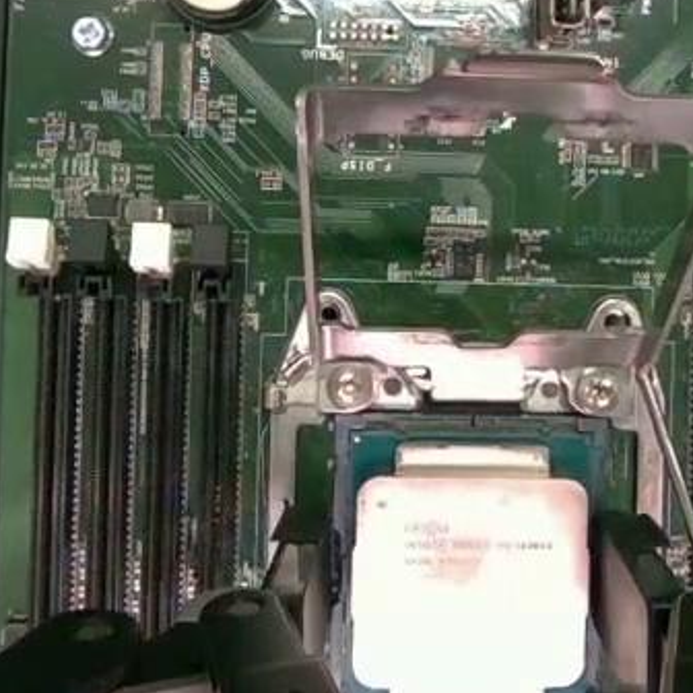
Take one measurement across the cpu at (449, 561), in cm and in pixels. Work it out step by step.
Physical size ≈ 4.5 cm
Endpoints: (342, 559), (588, 564)
Size in pixels = sqrt((588 - 342)^2 + (564 - 559)^2) = 246 px
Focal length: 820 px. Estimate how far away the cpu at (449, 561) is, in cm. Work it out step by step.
Distance from the camera = focal length * physical size / size in pixels = 820 * 4.5 / 246 = 15.0 cm
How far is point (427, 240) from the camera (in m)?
0.16
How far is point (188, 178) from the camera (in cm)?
15.7
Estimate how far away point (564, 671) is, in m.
0.15
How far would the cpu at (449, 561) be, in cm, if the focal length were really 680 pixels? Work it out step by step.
Distance from the camera = focal length * physical size / size in pixels = 680 * 4.5 / 246 = 12.4 cm
